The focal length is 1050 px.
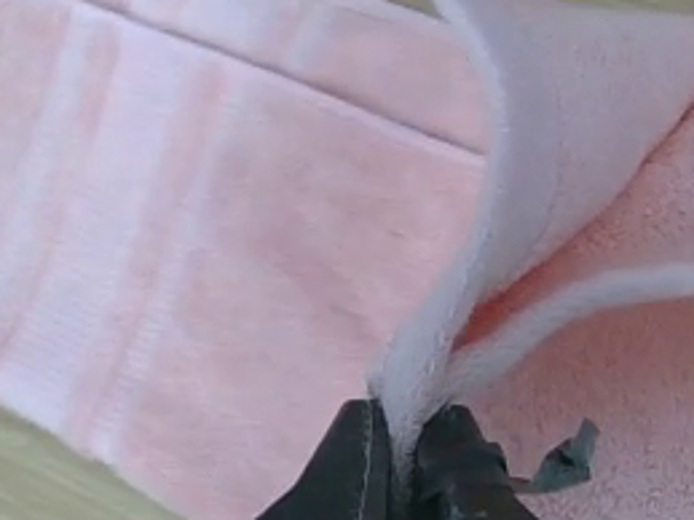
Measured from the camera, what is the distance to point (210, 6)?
37.4cm

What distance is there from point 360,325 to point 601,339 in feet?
0.283

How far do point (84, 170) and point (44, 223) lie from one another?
2.6 cm

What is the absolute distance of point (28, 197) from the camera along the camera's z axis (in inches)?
15.82

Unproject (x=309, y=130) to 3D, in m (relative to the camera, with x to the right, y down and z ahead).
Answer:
(-0.012, -0.044, 0.360)

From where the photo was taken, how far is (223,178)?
14.63 inches

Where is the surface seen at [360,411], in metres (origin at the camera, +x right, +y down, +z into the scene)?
(0.002, 0.020, 0.137)

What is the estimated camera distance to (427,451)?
119 millimetres

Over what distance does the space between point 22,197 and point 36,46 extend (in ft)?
0.182

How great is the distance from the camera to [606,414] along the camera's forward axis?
0.993ft

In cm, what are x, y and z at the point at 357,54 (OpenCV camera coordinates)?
(0.4, -6.8, 35.4)

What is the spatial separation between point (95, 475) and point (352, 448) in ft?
0.967

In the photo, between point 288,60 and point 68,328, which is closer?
point 288,60

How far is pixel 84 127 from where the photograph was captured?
1.287 ft

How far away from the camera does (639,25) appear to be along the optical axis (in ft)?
0.984

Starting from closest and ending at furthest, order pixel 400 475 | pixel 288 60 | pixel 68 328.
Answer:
pixel 400 475, pixel 288 60, pixel 68 328

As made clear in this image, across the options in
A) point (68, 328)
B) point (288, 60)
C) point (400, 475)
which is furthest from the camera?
point (68, 328)

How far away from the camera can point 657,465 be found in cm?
29.9

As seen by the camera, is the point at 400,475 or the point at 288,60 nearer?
the point at 400,475

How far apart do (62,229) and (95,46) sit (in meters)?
0.067

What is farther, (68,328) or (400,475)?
(68,328)

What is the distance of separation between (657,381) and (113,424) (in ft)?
0.653

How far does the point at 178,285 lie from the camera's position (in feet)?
1.243
